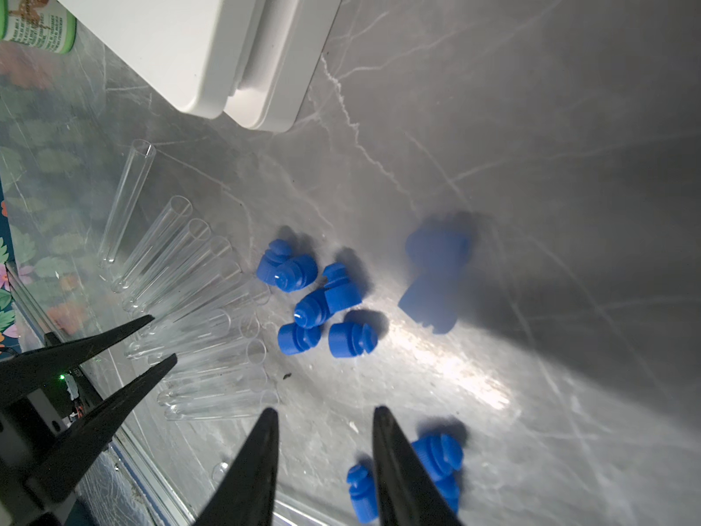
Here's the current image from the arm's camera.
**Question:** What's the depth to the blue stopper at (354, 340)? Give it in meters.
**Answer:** 0.133

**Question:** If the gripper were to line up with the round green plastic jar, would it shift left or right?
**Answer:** left

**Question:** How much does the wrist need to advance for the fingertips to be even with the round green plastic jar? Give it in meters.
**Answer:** 0.207

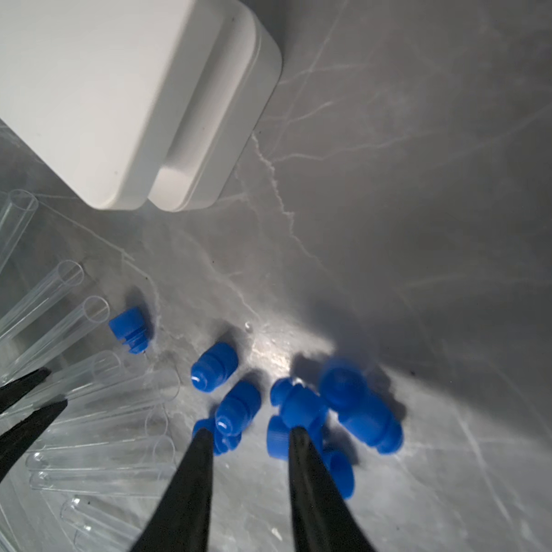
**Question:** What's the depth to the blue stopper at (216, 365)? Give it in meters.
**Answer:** 0.131

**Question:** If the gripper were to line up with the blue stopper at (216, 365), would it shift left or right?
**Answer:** left

